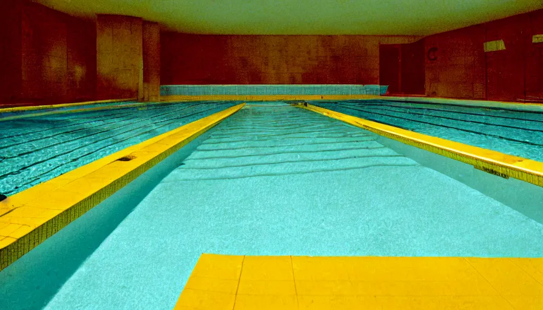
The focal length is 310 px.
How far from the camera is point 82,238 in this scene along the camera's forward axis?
96cm

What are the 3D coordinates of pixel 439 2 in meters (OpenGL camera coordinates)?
(3.68, 3.35, -6.75)

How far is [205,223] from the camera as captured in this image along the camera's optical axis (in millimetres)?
1127

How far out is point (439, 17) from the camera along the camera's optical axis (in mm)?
7902

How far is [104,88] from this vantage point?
8.25 m

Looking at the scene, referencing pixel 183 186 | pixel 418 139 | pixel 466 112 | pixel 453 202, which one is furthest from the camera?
pixel 466 112

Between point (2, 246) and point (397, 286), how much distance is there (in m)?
0.88

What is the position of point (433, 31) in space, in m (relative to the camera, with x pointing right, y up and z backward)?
(5.04, 3.85, -9.58)

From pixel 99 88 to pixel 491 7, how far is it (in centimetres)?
991

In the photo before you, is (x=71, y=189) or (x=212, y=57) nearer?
(x=71, y=189)

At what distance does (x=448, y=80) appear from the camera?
9617mm

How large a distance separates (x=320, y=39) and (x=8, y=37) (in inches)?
332

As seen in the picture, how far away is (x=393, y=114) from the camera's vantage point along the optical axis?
4.87m

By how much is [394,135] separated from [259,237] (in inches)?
66.1

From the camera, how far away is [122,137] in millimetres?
2777

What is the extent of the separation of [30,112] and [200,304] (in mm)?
5108

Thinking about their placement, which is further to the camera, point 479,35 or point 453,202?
point 479,35

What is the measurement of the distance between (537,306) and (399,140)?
1710 millimetres

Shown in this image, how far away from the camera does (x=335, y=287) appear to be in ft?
2.27

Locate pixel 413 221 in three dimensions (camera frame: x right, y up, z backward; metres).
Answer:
(0.52, -0.24, -1.13)

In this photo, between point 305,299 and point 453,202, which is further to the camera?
point 453,202

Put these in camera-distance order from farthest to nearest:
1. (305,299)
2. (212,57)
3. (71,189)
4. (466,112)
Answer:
1. (212,57)
2. (466,112)
3. (71,189)
4. (305,299)

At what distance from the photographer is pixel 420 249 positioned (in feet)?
3.10
